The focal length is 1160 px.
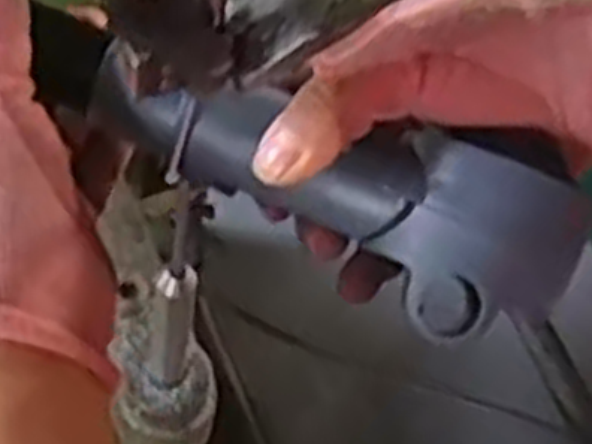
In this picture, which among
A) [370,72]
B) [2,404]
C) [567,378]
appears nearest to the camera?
[2,404]

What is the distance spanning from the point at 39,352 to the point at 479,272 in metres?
0.134

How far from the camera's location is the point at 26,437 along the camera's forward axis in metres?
0.305

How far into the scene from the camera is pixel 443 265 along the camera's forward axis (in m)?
0.359

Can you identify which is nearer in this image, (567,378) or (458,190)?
(458,190)

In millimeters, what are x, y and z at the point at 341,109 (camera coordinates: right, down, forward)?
(13, -33, 349)

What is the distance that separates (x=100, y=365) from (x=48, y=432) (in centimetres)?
2.7

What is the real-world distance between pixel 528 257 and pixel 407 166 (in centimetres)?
4.6

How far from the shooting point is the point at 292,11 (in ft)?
1.056

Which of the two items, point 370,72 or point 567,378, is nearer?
point 370,72

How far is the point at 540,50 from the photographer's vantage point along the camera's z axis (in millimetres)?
359

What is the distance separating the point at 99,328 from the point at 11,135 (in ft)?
0.203

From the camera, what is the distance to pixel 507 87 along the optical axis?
35.6cm

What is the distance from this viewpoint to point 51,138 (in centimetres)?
34.3

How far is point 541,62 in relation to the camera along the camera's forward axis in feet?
1.176

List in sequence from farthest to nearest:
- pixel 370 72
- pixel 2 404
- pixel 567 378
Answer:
1. pixel 567 378
2. pixel 370 72
3. pixel 2 404

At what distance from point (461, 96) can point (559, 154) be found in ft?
0.144

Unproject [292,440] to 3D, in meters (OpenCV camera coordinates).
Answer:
(-0.006, 0.257, 1.379)

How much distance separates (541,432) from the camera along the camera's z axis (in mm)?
1310

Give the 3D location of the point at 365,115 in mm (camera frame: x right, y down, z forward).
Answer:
(20, -32, 352)

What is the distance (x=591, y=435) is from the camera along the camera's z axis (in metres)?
1.299

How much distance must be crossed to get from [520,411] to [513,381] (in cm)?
3.3
